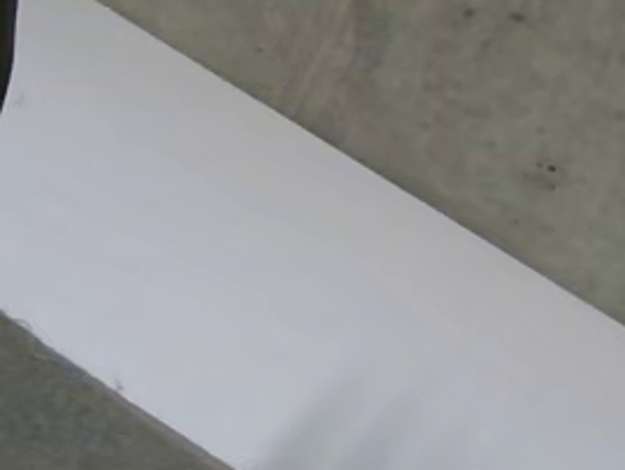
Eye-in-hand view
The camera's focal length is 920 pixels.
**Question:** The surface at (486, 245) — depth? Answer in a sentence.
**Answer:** The distance from the camera to the surface at (486, 245) is 28.2 inches.

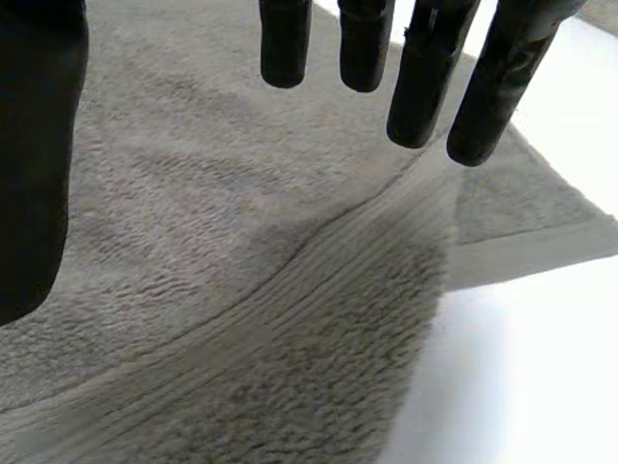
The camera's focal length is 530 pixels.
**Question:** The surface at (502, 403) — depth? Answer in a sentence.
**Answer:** The distance from the camera to the surface at (502, 403) is 7.5 inches.

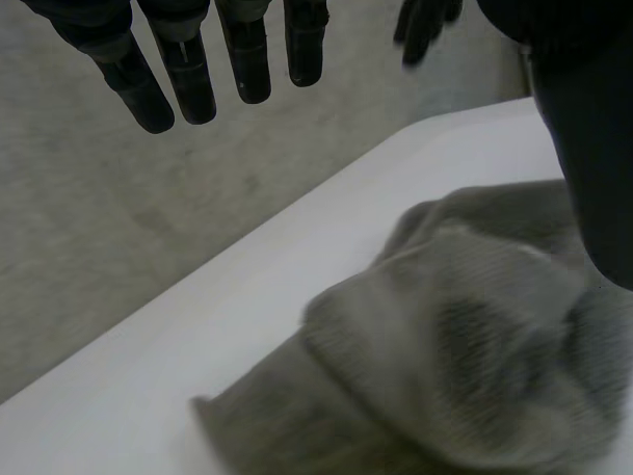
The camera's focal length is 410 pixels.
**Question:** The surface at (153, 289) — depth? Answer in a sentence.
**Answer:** The distance from the camera to the surface at (153, 289) is 24.6 inches.

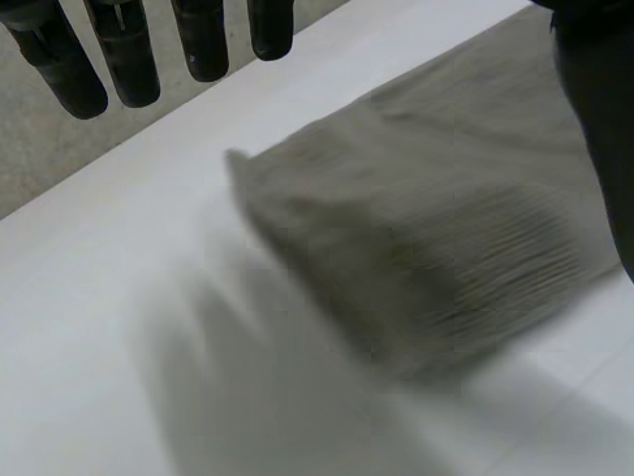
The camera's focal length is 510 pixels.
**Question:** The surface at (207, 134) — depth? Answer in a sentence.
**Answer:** The distance from the camera to the surface at (207, 134) is 18.2 inches.

